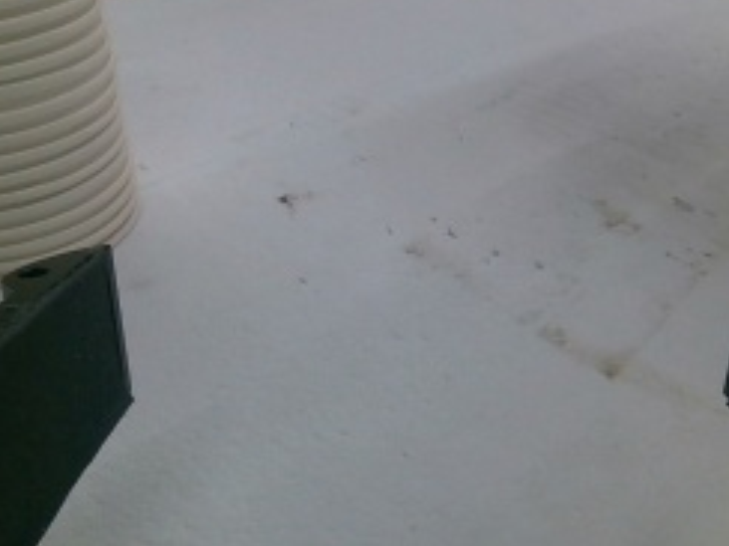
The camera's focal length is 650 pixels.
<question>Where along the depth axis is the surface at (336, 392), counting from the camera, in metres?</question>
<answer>0.158</answer>
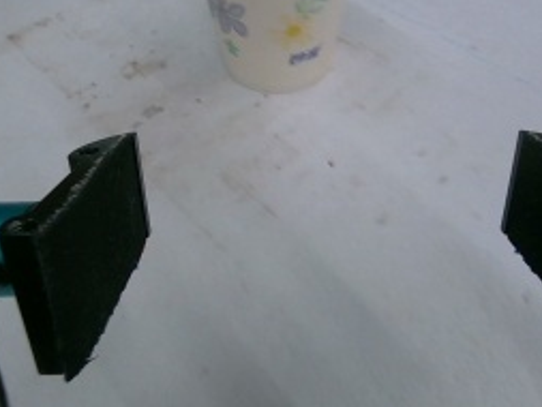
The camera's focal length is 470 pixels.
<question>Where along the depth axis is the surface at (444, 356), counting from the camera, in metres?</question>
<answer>0.141</answer>
